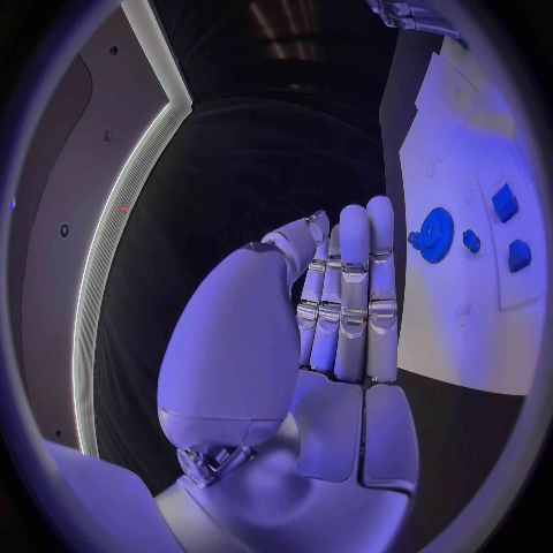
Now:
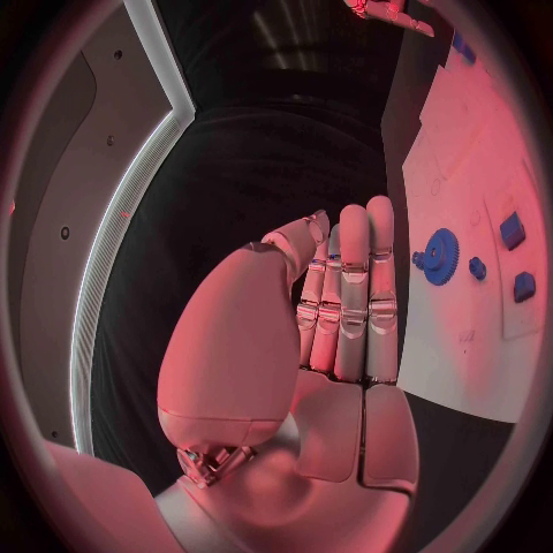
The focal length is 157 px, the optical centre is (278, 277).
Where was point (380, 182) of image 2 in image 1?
[378, 169]
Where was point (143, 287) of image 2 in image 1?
[143, 280]
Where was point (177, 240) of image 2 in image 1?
[177, 231]
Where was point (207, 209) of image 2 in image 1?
[206, 199]
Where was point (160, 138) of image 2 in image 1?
[157, 132]
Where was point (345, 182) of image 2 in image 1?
[343, 170]
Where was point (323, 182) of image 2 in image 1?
[321, 170]
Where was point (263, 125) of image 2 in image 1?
[260, 114]
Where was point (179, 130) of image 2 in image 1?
[176, 122]
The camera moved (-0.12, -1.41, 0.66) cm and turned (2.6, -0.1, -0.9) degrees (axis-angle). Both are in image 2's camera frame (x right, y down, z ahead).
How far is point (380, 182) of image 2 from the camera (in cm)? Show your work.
Match in image 1: (378, 169)
Lens distortion: too large to triangulate
Depth ≈ 64.9 cm
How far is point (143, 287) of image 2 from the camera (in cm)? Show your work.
Match in image 1: (143, 280)
Lens distortion: too large to triangulate
Depth ≈ 73.6 cm
